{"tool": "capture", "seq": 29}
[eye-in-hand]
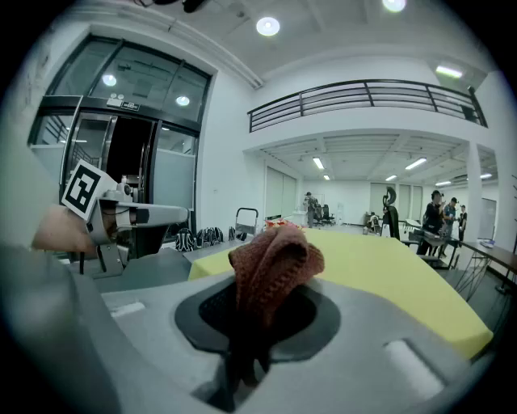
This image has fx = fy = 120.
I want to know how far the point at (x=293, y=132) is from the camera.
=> About 7.7 feet
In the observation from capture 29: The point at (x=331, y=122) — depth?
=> About 6.0 feet
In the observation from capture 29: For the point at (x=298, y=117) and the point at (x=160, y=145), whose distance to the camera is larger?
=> The point at (x=298, y=117)
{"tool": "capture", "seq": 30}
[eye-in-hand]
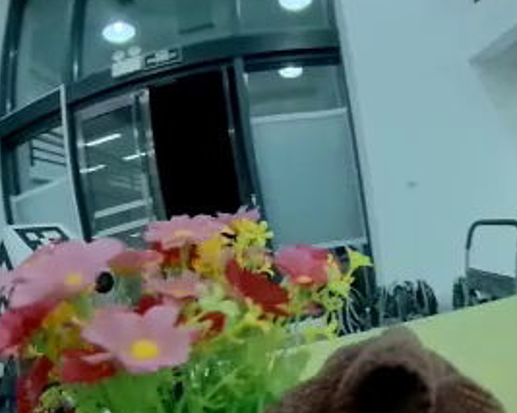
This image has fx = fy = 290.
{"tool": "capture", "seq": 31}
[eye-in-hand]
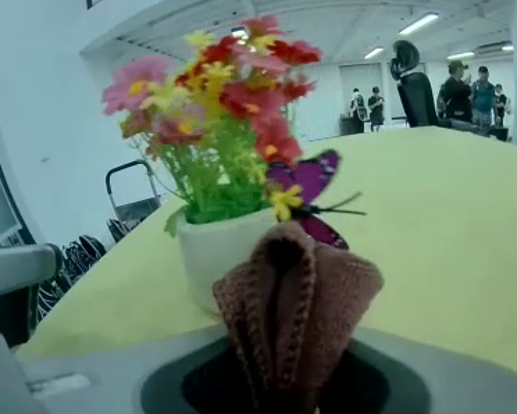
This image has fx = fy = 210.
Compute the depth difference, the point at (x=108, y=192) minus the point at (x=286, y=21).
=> About -4.3 feet
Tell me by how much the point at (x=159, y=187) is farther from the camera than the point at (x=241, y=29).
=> About 2.6 feet
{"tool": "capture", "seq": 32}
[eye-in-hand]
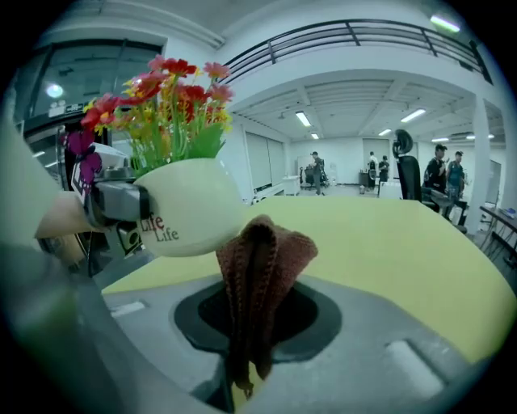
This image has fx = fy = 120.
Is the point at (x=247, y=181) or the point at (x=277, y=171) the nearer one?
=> The point at (x=247, y=181)
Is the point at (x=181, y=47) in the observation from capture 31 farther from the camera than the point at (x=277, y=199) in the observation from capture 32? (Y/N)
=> Y
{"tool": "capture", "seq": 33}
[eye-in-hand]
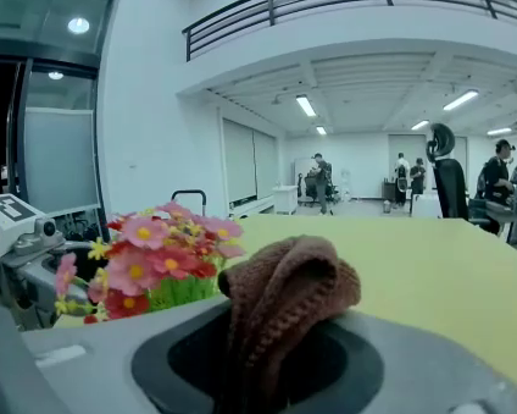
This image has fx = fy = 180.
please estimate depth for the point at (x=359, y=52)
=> About 5.5 feet
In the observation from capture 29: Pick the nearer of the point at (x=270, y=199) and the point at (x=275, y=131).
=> The point at (x=275, y=131)
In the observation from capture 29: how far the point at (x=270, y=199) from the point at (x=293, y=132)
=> About 9.2 feet
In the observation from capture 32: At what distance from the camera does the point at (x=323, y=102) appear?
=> About 7.4 feet
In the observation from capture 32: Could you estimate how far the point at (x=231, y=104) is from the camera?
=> About 6.6 feet
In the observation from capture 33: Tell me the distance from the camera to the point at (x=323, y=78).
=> About 9.0 feet
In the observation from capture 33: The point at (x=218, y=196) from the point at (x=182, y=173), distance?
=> About 3.3 feet
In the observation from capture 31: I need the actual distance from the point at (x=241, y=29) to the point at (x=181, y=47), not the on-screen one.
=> About 5.0 feet
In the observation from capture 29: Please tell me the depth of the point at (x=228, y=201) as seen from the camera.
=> About 9.9 feet
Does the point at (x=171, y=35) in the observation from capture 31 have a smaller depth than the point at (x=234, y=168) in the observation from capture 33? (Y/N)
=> Y
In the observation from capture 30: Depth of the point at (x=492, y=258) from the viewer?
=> About 7.1 feet
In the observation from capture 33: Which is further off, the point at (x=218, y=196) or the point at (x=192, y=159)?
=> The point at (x=218, y=196)
